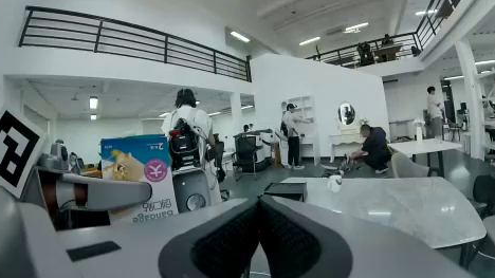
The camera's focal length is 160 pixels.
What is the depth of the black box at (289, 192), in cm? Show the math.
Actual size ≈ 25.0 cm
Opposite edges: (264, 192), (306, 192)
Apparent size = 306 - 264 = 42 px
Depth = focal length × actual size / apparent size = 160 × 25.0 / 42 = 95.2 cm
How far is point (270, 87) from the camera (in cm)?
521.6
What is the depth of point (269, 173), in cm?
377.4
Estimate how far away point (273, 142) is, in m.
4.717
